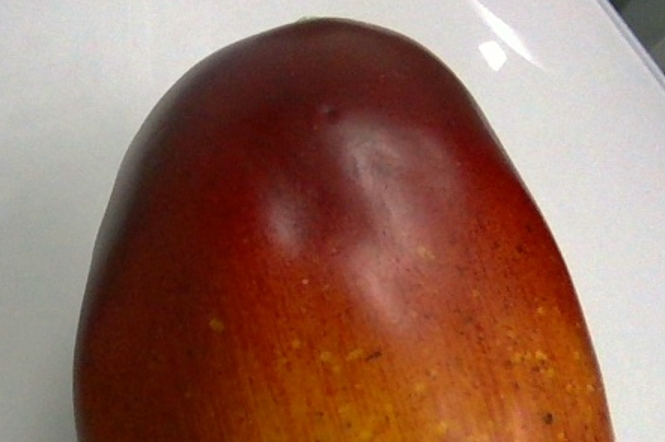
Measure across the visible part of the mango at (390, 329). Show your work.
Physical size ≈ 5.8 cm
Edges: (80, 329), (586, 329)
Apparent size = 586 − 80 = 506 px
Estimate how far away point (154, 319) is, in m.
0.06
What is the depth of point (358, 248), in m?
0.06
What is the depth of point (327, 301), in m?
0.06
